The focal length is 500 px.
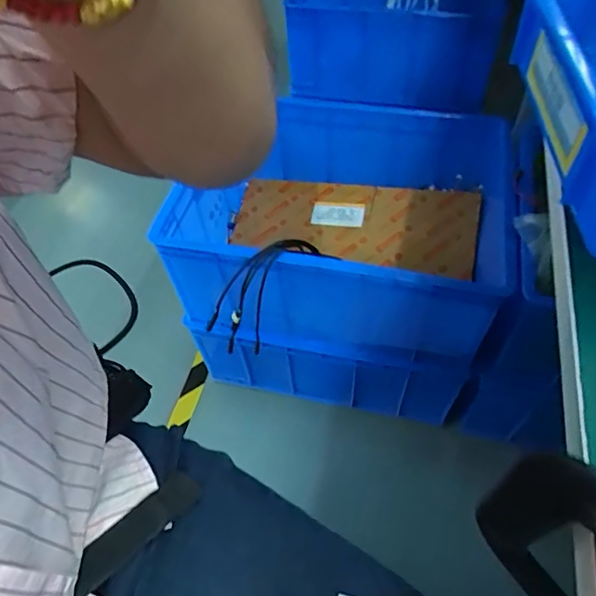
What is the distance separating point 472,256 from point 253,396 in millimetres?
540

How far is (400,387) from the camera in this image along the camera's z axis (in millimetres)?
922

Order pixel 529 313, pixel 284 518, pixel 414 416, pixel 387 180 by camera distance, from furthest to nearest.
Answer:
pixel 387 180, pixel 414 416, pixel 529 313, pixel 284 518

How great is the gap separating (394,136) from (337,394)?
21.05 inches

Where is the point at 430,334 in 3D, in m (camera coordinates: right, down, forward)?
(0.209, 0.058, 0.781)

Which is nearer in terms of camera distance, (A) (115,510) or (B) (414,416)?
(A) (115,510)

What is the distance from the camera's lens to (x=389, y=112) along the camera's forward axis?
37.00 inches

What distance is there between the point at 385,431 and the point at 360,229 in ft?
1.324

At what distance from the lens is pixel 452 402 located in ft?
3.003

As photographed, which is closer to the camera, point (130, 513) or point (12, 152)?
point (12, 152)

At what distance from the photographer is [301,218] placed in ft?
3.299

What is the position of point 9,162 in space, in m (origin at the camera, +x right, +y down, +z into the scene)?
(-0.138, -0.065, 0.237)

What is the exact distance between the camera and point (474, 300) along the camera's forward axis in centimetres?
68.6

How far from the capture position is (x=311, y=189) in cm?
100.2

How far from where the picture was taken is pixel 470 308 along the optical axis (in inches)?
27.85

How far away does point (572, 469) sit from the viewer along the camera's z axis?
0.210 meters

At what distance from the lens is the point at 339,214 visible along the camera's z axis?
963 mm

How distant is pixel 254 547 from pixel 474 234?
0.699m

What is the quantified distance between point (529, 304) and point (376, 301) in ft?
0.680

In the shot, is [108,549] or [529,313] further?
[529,313]

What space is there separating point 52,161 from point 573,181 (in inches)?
12.04

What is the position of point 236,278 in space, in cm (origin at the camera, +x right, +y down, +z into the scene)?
(-9.6, -3.1, 77.5)

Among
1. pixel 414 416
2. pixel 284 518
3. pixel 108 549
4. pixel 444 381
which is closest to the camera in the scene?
pixel 108 549
